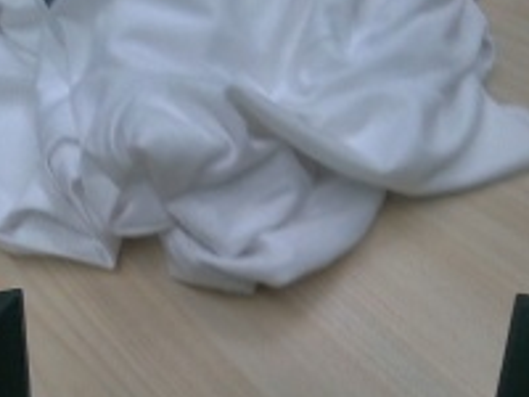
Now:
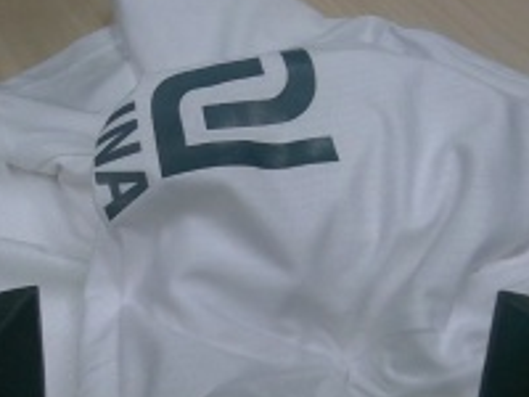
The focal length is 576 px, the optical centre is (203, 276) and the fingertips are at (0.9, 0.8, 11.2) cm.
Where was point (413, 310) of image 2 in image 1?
[317, 24]
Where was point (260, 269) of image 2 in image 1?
[184, 20]
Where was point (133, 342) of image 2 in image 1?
[83, 93]
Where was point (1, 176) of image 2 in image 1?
out of view
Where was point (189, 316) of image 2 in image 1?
[128, 65]
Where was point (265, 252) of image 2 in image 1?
[186, 7]
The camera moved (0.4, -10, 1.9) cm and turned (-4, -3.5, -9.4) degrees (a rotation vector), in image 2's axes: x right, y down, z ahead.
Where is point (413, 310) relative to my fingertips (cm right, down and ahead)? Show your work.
Match in image 1: (317, 24)
Lens distortion: small
With the camera's turn undone = (317, 24) rotated by (4, 3.5, 9.4) degrees = (404, -4)
Parallax in y = -4 − 310 = -314 px
Pixels from centre = -4 − 276 = -280 px
Depth = (focal length × move down − pixels from centre × move ahead) ÷ parallax = (576 × (-10) − (-280) × 1.9) ÷ (-314) = (-5760 − (-532)) ÷ (-314) = -5228 ÷ (-314) = 16.6 cm
Right of the camera = (x − centre x) × depth ÷ focal length = (413 − 203) × 16.6 ÷ 576 = 6.1 cm
Down from the camera = (y − centre y) × depth ÷ focal length = (310 − 276) × 16.6 ÷ 576 = 1.0 cm
Offset = (right, down, depth) − fingertips = (6.1, 1.0, 16.6) − (0.9, 0.8, 11.2) = (5.2, 0.2, 5.4) cm
Between the fingers? no
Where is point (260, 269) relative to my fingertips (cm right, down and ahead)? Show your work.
Match in image 1: (184, 20)
Lens distortion: small
With the camera's turn undone = (184, 20) rotated by (4, 3.5, 9.4) degrees = (266, -27)
Parallax in y = -27 − 269 = -296 px
Pixels from centre = -27 − 276 = -303 px
Depth = (focal length × move down − pixels from centre × move ahead) ÷ parallax = (576 × (-10) − (-303) × 1.9) ÷ (-296) = (-5760 − (-575.7)) ÷ (-296) = -5184.3 ÷ (-296) = 17.5 cm
Right of the camera = (x − centre x) × depth ÷ focal length = (260 − 203) × 17.5 ÷ 576 = 1.7 cm
Down from the camera = (y − centre y) × depth ÷ focal length = (269 − 276) × 17.5 ÷ 576 = -0.2 cm
Offset = (right, down, depth) − fingertips = (1.7, -0.2, 17.5) − (0.9, 0.8, 11.2) = (0.8, -1.0, 6.3) cm
Between the fingers? no
